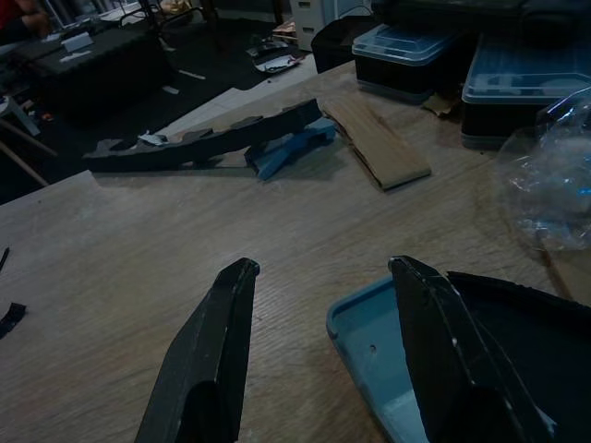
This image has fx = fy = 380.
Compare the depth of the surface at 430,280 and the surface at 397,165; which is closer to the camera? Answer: surface at 430,280
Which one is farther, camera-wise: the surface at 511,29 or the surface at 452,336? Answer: surface at 511,29
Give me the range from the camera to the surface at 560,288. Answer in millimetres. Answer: 199
